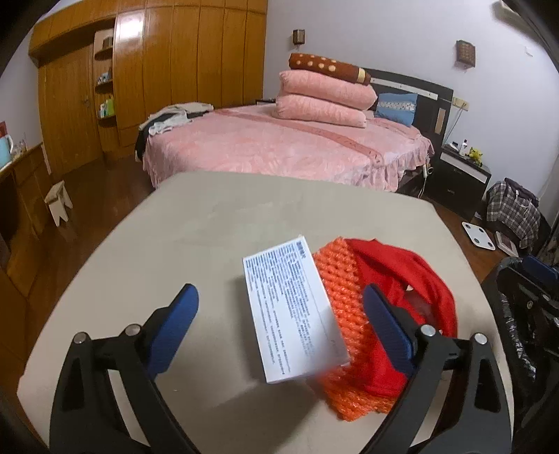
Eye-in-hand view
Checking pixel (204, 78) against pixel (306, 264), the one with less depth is pixel (306, 264).
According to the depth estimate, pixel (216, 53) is 2.18 m from the camera.
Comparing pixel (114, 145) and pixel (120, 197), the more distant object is pixel (114, 145).
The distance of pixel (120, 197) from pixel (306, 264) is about 1.87 m.
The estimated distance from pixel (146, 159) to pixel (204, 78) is 1.96 m.
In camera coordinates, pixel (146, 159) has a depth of 1.25 m.
